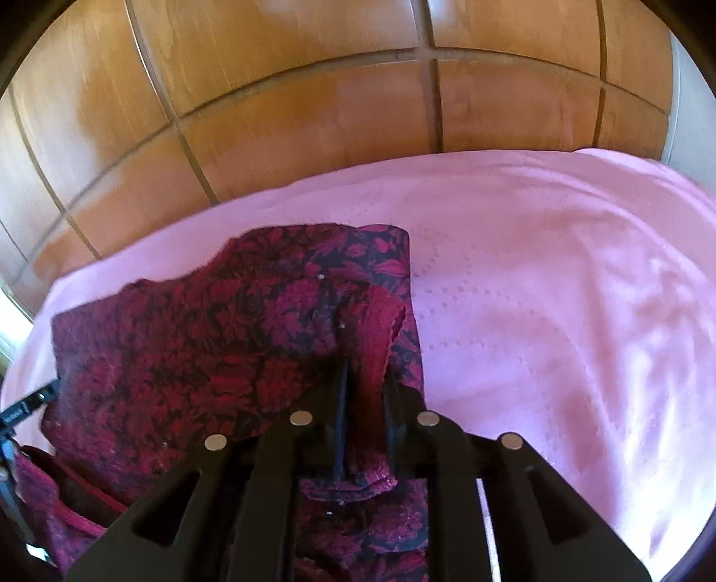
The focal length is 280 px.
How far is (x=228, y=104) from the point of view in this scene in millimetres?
290

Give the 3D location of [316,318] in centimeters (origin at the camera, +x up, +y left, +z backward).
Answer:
(-0.9, 1.8, -12.9)

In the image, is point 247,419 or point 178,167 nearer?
point 247,419

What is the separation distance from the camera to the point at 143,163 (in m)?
0.320

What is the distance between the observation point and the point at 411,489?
0.292 ft

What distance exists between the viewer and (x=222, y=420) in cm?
11.5

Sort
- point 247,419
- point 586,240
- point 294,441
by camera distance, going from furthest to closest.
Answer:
point 586,240 → point 247,419 → point 294,441

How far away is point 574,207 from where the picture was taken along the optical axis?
230 millimetres

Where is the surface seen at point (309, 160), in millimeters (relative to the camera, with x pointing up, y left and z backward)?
(210, 69, -375)

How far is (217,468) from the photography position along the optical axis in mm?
56

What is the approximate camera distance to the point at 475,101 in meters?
0.305

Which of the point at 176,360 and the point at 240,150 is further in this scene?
the point at 240,150

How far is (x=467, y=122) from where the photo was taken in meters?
0.335

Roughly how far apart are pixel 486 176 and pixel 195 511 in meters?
0.388

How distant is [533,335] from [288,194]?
33.5 cm

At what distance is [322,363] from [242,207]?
0.321 meters

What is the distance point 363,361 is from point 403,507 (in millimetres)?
64

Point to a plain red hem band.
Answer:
(381, 331)
